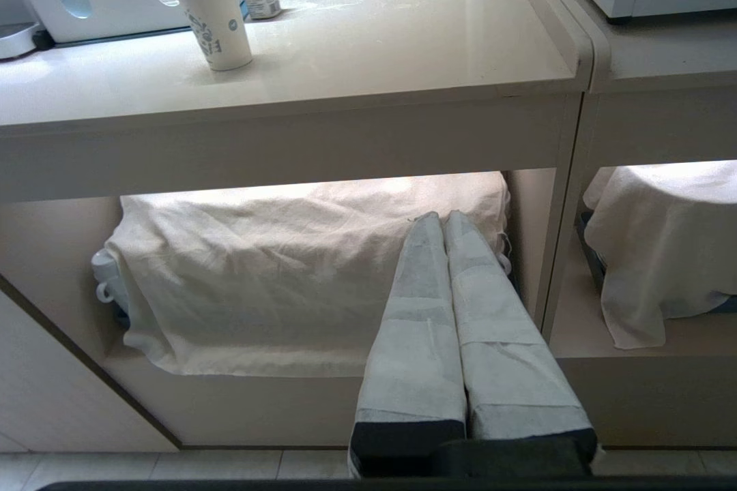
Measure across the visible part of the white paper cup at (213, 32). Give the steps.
Physical size: about 5.4 cm
Opposite edges: (196, 37), (244, 25)
Size in pixels = sqrt((244 - 196)^2 + (37 - 25)^2) = 49 px
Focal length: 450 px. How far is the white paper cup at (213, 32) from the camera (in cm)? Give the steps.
Distance = focal length * physical size / size in pixels = 450 * 5.4 / 49 = 49.6 cm
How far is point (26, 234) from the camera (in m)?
0.703
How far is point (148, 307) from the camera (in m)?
0.835
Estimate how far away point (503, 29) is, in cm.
52.7
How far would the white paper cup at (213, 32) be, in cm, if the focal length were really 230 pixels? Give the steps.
Distance = focal length * physical size / size in pixels = 230 * 5.4 / 49 = 25.3 cm
